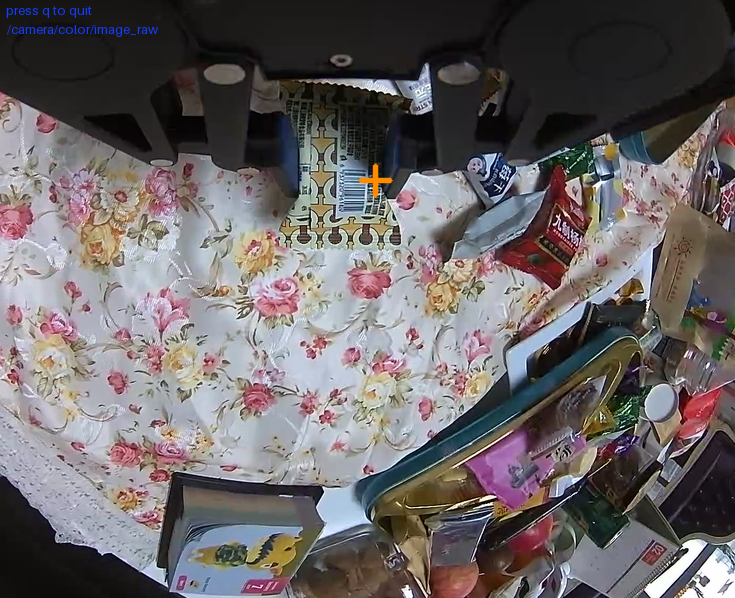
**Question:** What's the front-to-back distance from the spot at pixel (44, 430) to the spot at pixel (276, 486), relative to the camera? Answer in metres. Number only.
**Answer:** 0.097

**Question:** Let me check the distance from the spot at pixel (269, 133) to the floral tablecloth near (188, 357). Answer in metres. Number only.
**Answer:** 0.167

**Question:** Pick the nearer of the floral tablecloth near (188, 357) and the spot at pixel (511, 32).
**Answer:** spot at pixel (511, 32)

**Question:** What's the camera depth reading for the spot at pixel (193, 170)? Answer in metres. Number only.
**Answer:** 0.172

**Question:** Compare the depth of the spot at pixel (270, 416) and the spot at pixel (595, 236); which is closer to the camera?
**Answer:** spot at pixel (270, 416)

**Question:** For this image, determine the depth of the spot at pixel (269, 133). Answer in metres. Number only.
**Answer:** 0.090

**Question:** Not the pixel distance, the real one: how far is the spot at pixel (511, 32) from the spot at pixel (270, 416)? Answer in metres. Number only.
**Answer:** 0.250

